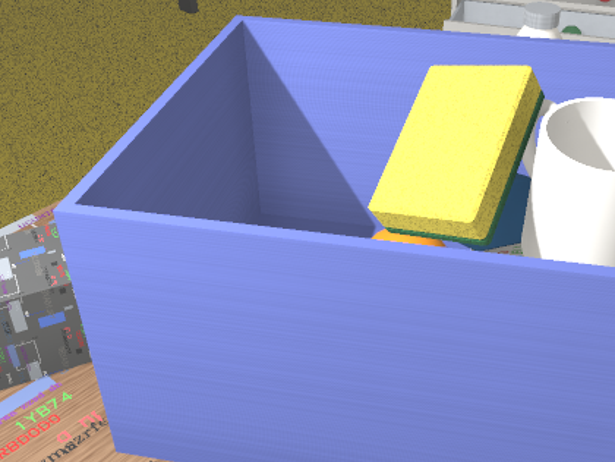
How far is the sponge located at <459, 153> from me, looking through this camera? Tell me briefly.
Approximately 0.454 meters.
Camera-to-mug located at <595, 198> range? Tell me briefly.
Somewhere near 0.419 meters.
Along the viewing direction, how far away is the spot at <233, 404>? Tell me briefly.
0.454 meters, roughly.
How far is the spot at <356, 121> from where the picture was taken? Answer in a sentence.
That's 0.626 meters.
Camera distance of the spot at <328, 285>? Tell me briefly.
0.389 meters from the camera.
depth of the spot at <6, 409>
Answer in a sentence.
That's 0.539 meters.
